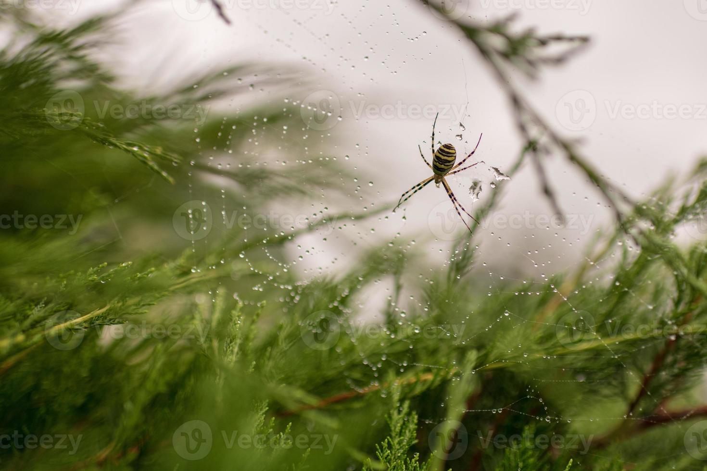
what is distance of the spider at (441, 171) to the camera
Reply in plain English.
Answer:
The z-distance from the camera to the spider at (441, 171) is 21.3 cm.
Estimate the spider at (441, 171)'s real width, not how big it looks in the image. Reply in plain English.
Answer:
The spider at (441, 171) is approximately 2.8 cm in width.
